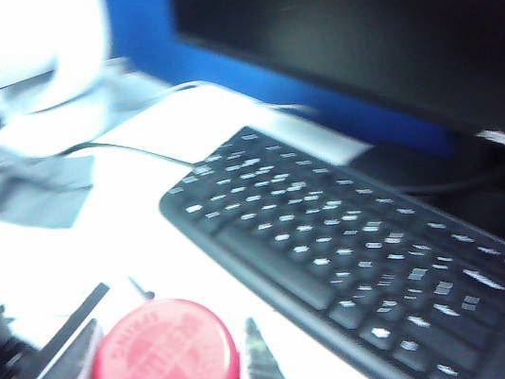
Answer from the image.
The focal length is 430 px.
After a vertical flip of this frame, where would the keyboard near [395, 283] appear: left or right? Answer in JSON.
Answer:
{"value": "right"}
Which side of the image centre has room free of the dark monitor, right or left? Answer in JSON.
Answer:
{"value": "left"}
